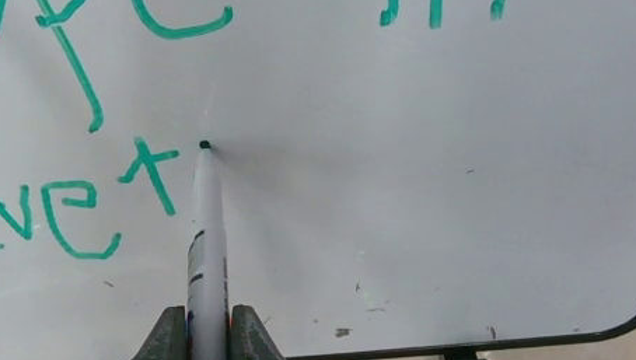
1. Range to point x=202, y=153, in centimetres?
18.0 centimetres
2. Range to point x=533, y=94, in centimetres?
17.9 centimetres
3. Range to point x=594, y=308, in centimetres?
24.2 centimetres
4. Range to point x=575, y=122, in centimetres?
18.7 centimetres
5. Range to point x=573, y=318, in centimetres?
24.5 centimetres
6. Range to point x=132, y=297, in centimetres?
22.2 centimetres
